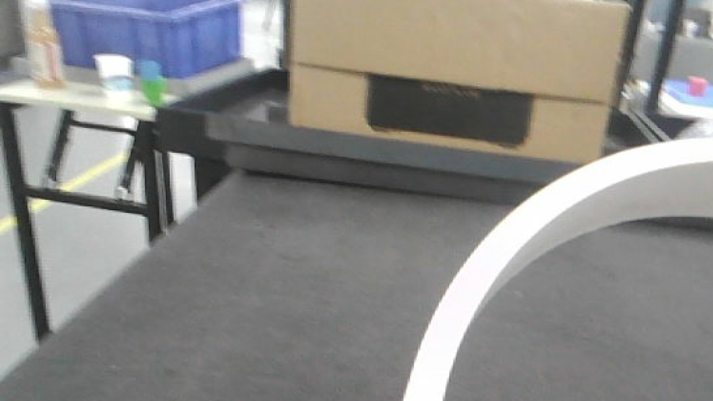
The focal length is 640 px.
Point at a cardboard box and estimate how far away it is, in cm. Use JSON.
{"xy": [477, 68], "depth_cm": 89.1}
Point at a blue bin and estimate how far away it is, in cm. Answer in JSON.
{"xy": [184, 29], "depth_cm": 146.4}
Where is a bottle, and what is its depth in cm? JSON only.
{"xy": [45, 42], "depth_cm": 133.7}
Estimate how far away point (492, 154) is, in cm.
90.8
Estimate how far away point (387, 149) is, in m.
0.916
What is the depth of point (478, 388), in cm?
54.7
